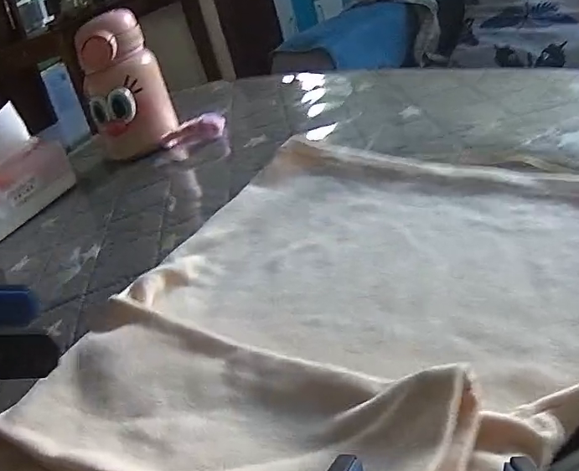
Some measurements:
What's nearer the camera in this picture, the spot at pixel (244, 49) or the spot at pixel (324, 173)?
[A] the spot at pixel (324, 173)
[B] the spot at pixel (244, 49)
[A] the spot at pixel (324, 173)

Is the spot at pixel (297, 203) less than 20 cm away from where the picture was taken?
[A] No
[B] Yes
[A] No

Find how much deeper the spot at pixel (120, 107) is than the spot at pixel (38, 398) in this image.
[A] 32.3 cm
[B] 70.5 cm
[A] 32.3 cm

Can you tell if the spot at pixel (394, 26) is closer to the camera than the spot at pixel (10, 425)?
[A] No
[B] Yes
[A] No

Calculate the distance from the spot at pixel (324, 173) to the spot at pixel (394, 26).
[A] 63.3 cm
[B] 621.5 cm
[C] 135.5 cm
[D] 290.2 cm
[C] 135.5 cm

